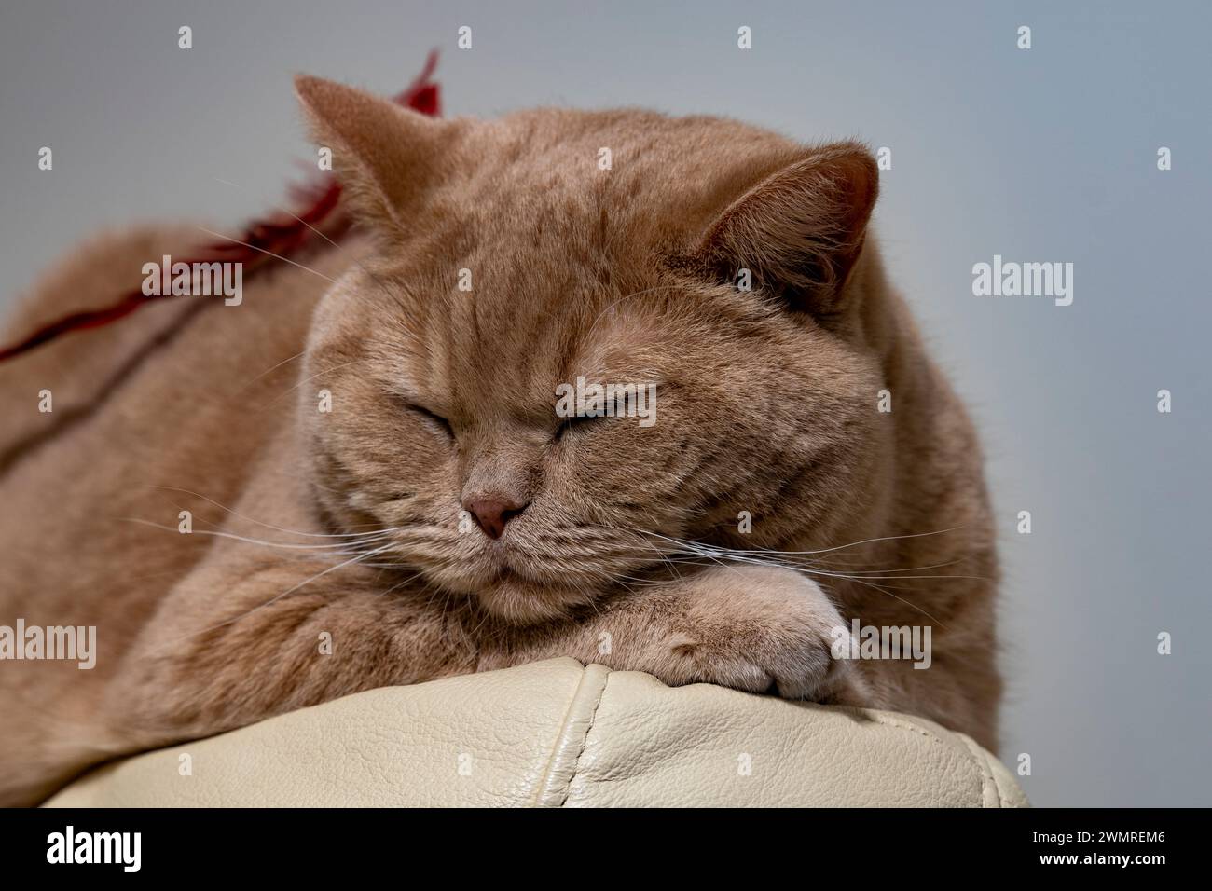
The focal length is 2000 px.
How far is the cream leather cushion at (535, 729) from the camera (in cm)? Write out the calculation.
Opposite edges: (55, 796), (1021, 790)
Physical size ≈ 19.5 cm
Size in pixels = √((1021 - 55)² + (796 - 790)²) = 966 px
Depth = focal length × physical size / size in pixels = 2000 × 19.5 / 966 = 40.4 cm
